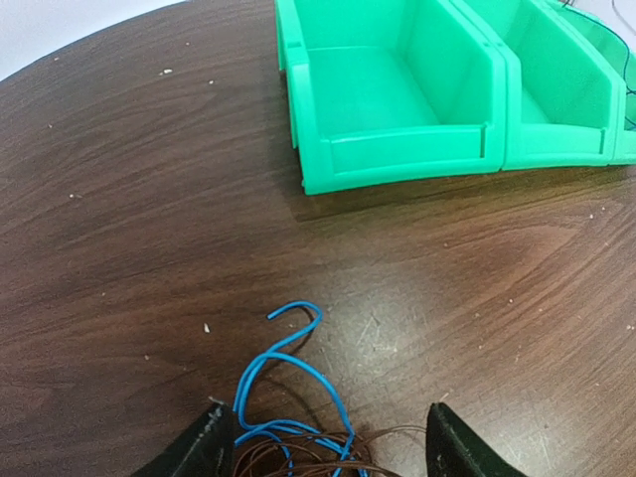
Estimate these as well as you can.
1. Does the spot at (404, 355) lie beyond 400 millimetres of the camera?
no
2. Work out how far the spot at (288, 245) is from the spot at (218, 30). Spell it out.
two hundred sixty-two millimetres
3. What distance is the spot at (414, 200) from the camera at? Spell it out.
two hundred two millimetres
4. The spot at (393, 289) — depth? Spell it out.
one hundred seventy-seven millimetres
